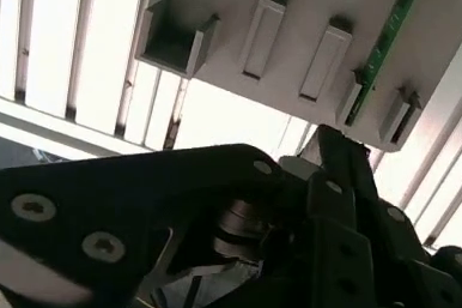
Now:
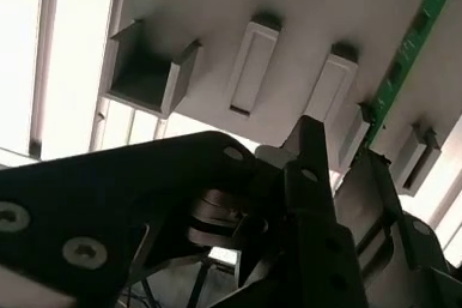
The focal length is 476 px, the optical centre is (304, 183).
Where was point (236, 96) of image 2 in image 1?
[248, 63]
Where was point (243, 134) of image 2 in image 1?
[254, 97]
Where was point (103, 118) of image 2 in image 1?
[131, 85]
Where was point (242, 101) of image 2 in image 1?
[253, 67]
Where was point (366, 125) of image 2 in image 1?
[359, 86]
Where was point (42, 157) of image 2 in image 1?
[76, 121]
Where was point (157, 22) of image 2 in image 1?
out of view
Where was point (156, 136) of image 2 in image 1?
[177, 100]
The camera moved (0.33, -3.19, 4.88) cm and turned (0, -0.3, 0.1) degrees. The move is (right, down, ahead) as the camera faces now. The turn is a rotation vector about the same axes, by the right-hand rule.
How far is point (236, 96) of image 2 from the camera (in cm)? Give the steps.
In image 1: (248, 63)
Lens distortion: small
With the camera's turn undone = (248, 63) rotated by (0, 0.3, -0.1) degrees = (250, 63)
Shift in y = 63 - 96 = -33 px
Pixels from centre = 63 - 183 = -120 px
Depth = (focal length · move down - pixels from centre · move ahead) / shift = (476 · (-3.19) - (-120) · 4.88) / (-33) = (-1518.44 - (-585.6)) / (-33) = -932.84 / (-33) = 28.3 cm
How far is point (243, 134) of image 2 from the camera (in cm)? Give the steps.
In image 1: (254, 97)
Lens distortion: small
With the camera's turn undone = (254, 97) rotated by (0, 0.3, -0.1) degrees = (256, 97)
Shift in y = 97 - 134 = -37 px
Pixels from centre = 97 - 183 = -86 px
Depth = (focal length · move down - pixels from centre · move ahead) / shift = (476 · (-3.19) - (-86) · 4.88) / (-37) = (-1518.44 - (-419.68)) / (-37) = -1098.76 / (-37) = 29.7 cm
